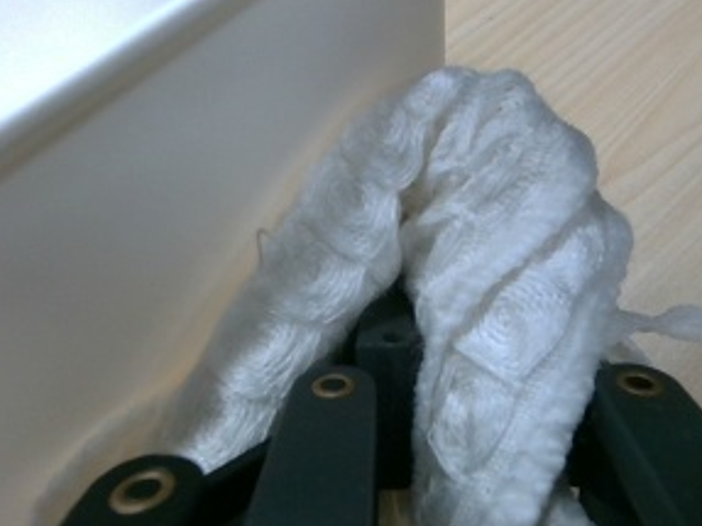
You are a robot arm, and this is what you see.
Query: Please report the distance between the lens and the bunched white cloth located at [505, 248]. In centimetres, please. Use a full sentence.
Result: The bunched white cloth located at [505, 248] sits about 7.4 cm away.
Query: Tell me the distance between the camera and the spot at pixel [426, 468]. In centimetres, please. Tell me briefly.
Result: It's 7.3 cm away.
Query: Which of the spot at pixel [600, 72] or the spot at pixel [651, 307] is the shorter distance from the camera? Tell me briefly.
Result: The closer one is the spot at pixel [651, 307].
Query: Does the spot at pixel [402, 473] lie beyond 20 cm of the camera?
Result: No.
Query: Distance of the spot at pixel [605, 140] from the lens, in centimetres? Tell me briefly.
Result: 21.7 cm from the camera.
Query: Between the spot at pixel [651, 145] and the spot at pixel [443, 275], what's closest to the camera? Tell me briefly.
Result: Closer: the spot at pixel [443, 275]
